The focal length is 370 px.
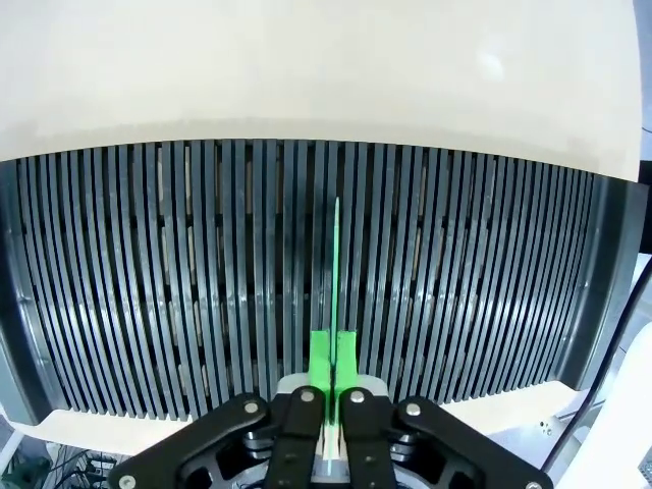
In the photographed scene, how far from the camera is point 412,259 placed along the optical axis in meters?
0.21

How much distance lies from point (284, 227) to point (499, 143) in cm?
15.3

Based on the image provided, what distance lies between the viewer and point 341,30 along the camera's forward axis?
18.4cm

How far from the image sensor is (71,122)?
6.86 inches

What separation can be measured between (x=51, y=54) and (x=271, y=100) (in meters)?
0.15

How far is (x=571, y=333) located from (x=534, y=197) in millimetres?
129

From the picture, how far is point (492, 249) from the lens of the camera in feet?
0.70

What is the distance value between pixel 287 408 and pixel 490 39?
244mm

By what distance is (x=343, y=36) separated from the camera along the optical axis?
186 mm

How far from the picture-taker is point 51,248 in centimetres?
17.2

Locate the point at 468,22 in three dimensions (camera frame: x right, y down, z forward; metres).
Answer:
(0.093, -0.151, 0.191)

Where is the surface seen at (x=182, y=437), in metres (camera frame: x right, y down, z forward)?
(-0.038, 0.049, 0.084)

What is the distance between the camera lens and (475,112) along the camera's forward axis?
0.21m

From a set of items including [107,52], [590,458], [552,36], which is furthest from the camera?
[590,458]

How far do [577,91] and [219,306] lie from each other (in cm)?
29.9

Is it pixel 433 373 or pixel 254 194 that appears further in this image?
pixel 433 373

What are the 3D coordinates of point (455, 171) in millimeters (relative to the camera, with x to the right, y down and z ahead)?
(75, -48, 197)

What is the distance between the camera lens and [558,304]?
23.8cm

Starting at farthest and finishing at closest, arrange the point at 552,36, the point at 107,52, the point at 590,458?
1. the point at 590,458
2. the point at 552,36
3. the point at 107,52

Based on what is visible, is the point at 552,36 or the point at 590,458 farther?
the point at 590,458

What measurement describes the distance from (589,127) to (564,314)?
15.1cm

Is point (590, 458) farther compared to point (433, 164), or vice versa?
point (590, 458)

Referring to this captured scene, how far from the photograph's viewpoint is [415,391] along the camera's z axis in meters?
0.24
